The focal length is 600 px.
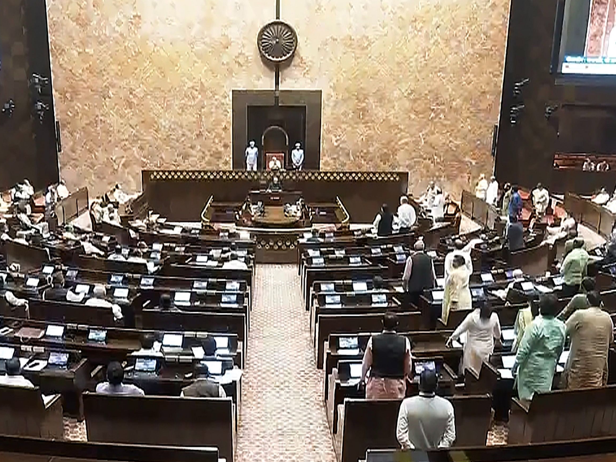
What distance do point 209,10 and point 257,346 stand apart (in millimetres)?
14688

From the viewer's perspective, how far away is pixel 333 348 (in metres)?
7.14

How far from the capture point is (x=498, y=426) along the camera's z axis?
668cm

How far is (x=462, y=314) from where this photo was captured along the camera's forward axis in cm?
822

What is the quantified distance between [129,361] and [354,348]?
2.55m

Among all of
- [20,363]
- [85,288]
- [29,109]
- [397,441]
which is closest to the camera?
[397,441]

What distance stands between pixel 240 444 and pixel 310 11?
673 inches

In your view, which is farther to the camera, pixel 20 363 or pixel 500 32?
pixel 500 32

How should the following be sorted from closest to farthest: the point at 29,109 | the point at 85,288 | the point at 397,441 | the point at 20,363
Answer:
the point at 397,441 < the point at 20,363 < the point at 85,288 < the point at 29,109

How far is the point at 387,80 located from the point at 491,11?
4123 mm

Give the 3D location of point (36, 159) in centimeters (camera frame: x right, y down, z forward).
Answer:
(-954, -250, 2065)

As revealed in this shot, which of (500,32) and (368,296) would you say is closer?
(368,296)

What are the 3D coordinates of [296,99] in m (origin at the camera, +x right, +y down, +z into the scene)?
(-0.43, -4.64, 21.01)

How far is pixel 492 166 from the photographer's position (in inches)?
856

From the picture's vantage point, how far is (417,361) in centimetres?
656

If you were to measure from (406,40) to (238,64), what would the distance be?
5908 millimetres

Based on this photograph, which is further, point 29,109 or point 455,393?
point 29,109

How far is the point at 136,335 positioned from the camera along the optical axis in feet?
23.9

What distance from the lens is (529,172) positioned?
830 inches

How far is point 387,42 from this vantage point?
20.7 metres

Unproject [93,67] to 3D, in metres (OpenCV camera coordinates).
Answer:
(-7.45, -5.65, 20.32)

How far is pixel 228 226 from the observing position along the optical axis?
56.3 ft

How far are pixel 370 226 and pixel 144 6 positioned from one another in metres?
10.7
